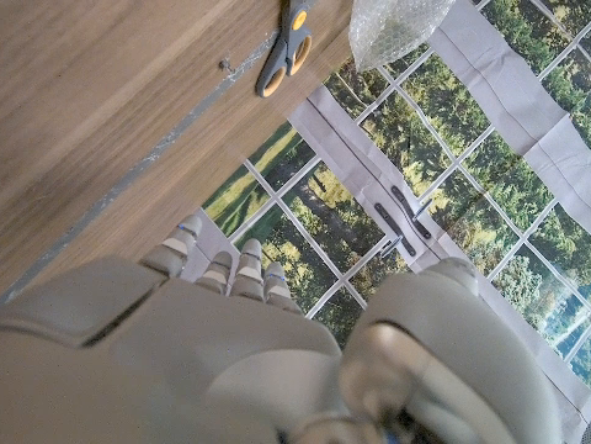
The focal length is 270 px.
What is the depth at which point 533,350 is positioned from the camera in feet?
1.703

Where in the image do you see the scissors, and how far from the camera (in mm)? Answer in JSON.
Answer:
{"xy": [288, 45], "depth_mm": 279}

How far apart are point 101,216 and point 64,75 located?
0.491 feet

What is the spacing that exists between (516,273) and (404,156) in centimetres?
31.1

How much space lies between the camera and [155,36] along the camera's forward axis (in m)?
0.160

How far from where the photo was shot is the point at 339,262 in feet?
1.749

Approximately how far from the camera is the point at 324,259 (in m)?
0.531

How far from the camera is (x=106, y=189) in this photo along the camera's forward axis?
22.8 cm

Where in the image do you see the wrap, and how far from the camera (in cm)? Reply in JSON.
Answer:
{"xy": [395, 25], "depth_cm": 38.0}

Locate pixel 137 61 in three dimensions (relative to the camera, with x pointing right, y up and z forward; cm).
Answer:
(-9.2, 8.6, 16.3)

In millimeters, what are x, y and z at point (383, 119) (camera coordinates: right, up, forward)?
(180, 193, 566)

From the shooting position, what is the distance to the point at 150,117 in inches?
8.22

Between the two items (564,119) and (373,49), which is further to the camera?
(564,119)

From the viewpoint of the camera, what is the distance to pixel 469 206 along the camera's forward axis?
562mm

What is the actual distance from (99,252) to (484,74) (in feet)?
2.502

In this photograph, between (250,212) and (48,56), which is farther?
(250,212)

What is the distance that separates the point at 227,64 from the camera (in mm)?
233

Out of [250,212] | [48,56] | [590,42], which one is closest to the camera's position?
[48,56]

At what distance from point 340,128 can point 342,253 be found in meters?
0.230
